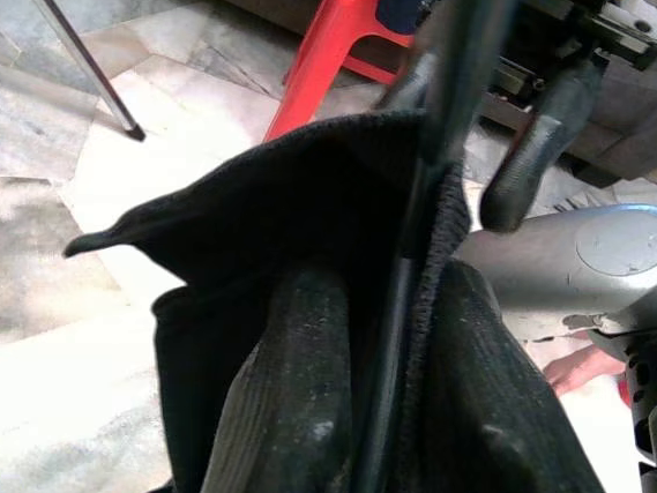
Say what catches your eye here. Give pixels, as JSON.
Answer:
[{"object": "black wire", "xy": [395, 310]}]

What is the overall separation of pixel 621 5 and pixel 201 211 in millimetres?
174

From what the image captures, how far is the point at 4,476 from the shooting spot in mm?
595

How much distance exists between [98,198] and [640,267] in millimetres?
823

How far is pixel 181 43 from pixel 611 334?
3.553 ft

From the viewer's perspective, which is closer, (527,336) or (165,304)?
(165,304)

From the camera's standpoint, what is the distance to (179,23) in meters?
1.11

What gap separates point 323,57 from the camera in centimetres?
81.2

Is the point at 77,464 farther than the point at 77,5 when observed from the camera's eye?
No

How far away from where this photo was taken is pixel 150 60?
40.21 inches

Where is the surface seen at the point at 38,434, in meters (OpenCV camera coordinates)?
(-0.390, 0.254, 0.629)

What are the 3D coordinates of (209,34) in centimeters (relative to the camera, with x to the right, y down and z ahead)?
(-28.8, -51.4, 113.0)

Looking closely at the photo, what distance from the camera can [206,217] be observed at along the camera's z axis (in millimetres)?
103

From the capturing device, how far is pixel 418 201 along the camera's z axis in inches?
2.92

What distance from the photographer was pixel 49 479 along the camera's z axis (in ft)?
2.00

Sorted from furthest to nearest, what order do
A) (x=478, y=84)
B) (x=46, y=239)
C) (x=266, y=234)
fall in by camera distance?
1. (x=46, y=239)
2. (x=266, y=234)
3. (x=478, y=84)

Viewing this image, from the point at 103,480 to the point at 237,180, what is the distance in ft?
2.27

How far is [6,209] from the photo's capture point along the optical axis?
0.76 meters
